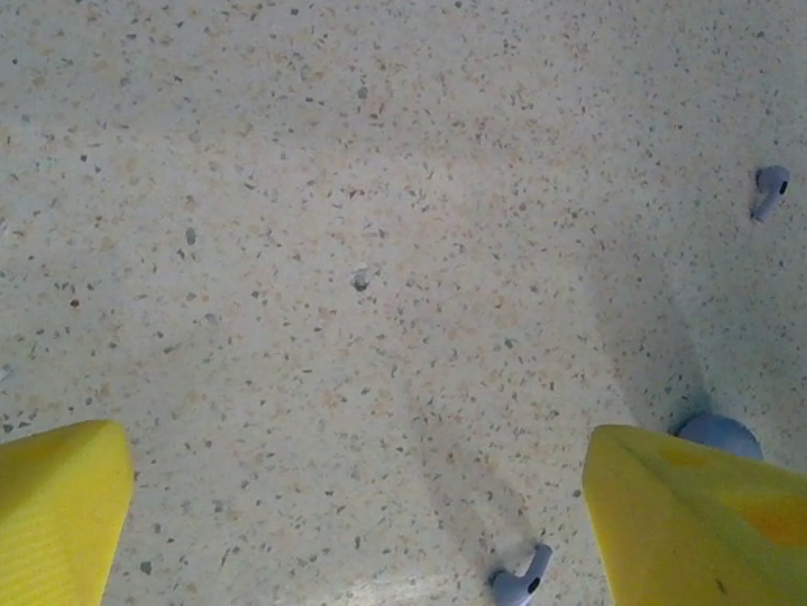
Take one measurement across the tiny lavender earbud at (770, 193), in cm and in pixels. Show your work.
True span ~ 2.8 cm
Edge pixels: (769, 217), (773, 165)
Span in the image = sqrt((773 - 769)**2 + (217 - 165)**2) = 52 px
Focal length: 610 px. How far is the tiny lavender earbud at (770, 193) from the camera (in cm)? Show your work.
Distance from the camera = focal length * true span / span in the image = 610 * 2.8 / 52 = 32.8 cm
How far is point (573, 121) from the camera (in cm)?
27.7
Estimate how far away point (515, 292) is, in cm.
25.6
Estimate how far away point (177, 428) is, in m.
0.20
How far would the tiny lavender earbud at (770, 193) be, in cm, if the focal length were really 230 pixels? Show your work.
Distance from the camera = focal length * true span / span in the image = 230 * 2.8 / 52 = 12.4 cm
